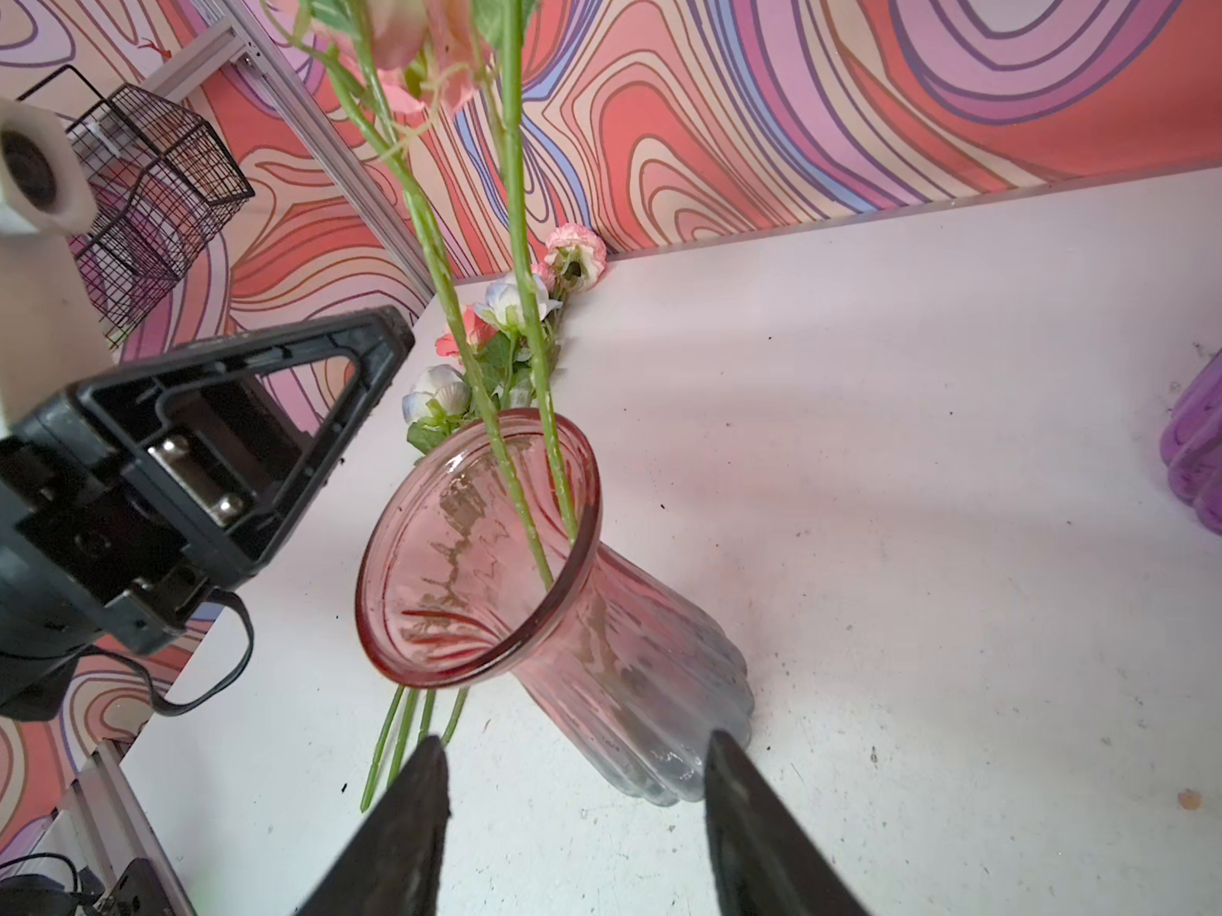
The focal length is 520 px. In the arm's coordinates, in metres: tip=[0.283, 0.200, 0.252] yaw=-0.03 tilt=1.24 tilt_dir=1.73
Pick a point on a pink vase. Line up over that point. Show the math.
Pink vase: pixel (638, 667)
Going straight down, the gripper lands at: (786, 882)
Gap right in the picture ≈ -0.021 m
Gap up in the picture ≈ 0.057 m
Picture right, in the arm's axes = (cos(yaw), sin(yaw)) = (cos(-0.03), sin(-0.03)) = (1.000, -0.030)
Picture up, in the arm's axes = (-sin(yaw), cos(yaw)) = (0.030, 1.000)
Move = gap right · picture right + gap up · picture up = -0.021 · (1.000, -0.030) + 0.057 · (0.030, 1.000) = (-0.019, 0.058) m
Goal = tip + move = (0.283, 0.200) + (-0.019, 0.058) = (0.264, 0.258) m
Length of the move = √((-0.019)² + 0.058²) = 0.061 m
Lined up already (within 0.02 m)? 0.061 ≥ 0.02, so no
